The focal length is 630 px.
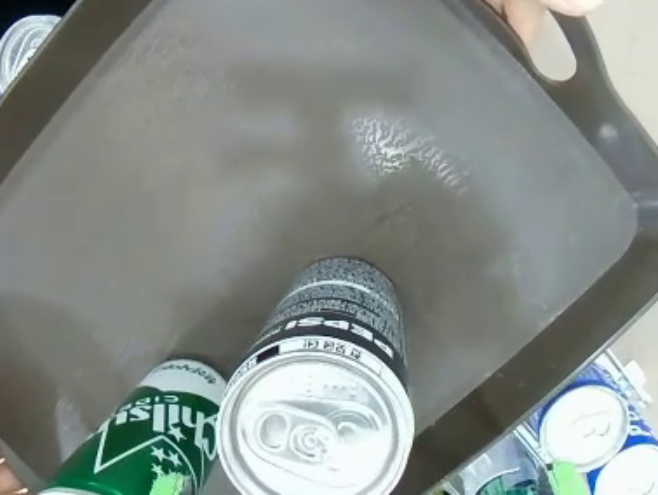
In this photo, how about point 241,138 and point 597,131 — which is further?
point 241,138

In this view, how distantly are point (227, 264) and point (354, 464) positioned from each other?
0.16 m

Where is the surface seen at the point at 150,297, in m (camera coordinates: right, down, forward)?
(-0.092, 0.025, 0.318)

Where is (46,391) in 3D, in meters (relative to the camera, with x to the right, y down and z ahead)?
(-0.164, 0.082, 0.335)

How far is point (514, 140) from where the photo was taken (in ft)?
0.93

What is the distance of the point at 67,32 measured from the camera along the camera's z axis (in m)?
0.27

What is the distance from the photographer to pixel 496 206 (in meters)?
0.29

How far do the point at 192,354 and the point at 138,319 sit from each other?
0.113ft

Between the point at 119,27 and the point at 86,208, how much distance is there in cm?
9.5

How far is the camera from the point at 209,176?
30.4cm

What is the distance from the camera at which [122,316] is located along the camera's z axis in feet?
1.05

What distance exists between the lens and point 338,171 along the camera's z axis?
0.975ft

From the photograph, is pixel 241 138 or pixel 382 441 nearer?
pixel 382 441

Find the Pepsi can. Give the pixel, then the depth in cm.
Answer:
(312, 420), 16.7 cm

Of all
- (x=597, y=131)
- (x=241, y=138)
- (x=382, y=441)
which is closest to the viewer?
(x=382, y=441)

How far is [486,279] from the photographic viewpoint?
298 millimetres

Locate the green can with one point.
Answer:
[124,471]

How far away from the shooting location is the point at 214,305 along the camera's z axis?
31.5cm

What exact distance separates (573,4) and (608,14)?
22.0 cm
